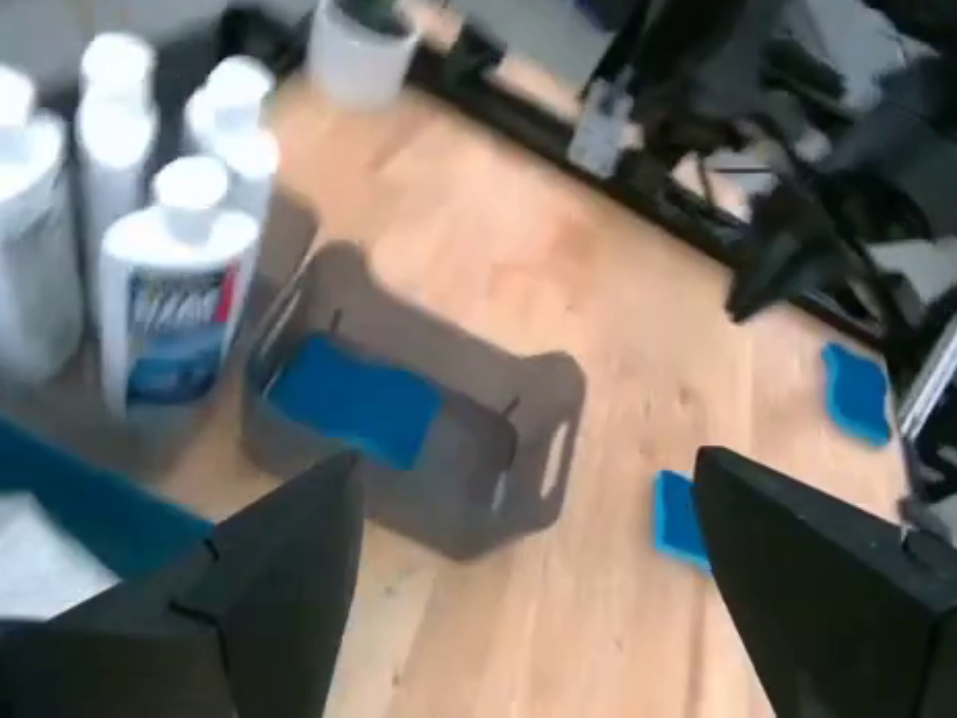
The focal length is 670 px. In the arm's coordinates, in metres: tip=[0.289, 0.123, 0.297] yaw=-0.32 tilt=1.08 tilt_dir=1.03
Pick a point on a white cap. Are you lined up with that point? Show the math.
White cap: pixel (190, 184)
Going straight down, the gripper lands: below the picture
Gap right in the picture: about -0.088 m
Gap up in the picture: about 0.174 m
Picture right, in the arm's axes = (cos(yaw), sin(yaw)) = (cos(-0.32), sin(-0.32)) = (0.949, -0.315)
Picture up, in the arm's axes = (-sin(yaw), cos(yaw)) = (0.315, 0.949)
Move = gap right * picture right + gap up * picture up = -0.088 * (0.949, -0.315) + 0.174 * (0.315, 0.949) = (-0.029, 0.193) m
Goal = tip + move = (0.289, 0.123) + (-0.029, 0.193) = (0.260, 0.316) m
Distance to move = sqrt((-0.029)^2 + 0.193^2) = 0.195 m
Lined up (within 0.02 m)? 0.195 >= 0.02, so no
